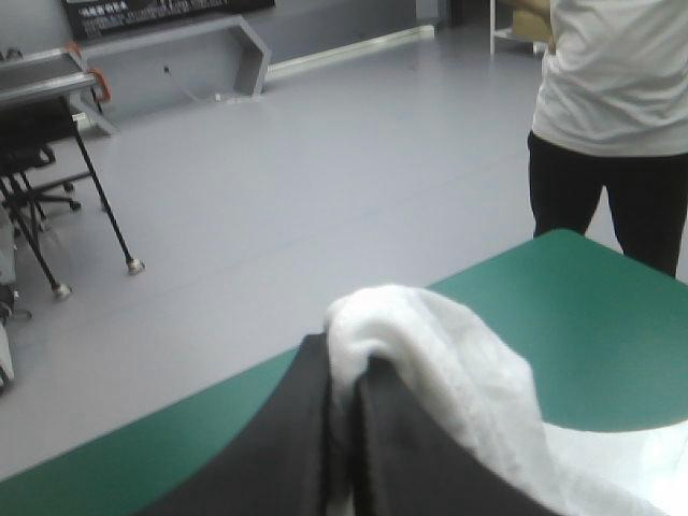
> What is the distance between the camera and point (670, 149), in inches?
Its depth is about 44.9 in.
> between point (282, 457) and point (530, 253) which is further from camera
It's point (530, 253).
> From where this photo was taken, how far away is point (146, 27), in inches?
Looks like 151.7 in.
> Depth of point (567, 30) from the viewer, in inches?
Roughly 45.1 in.
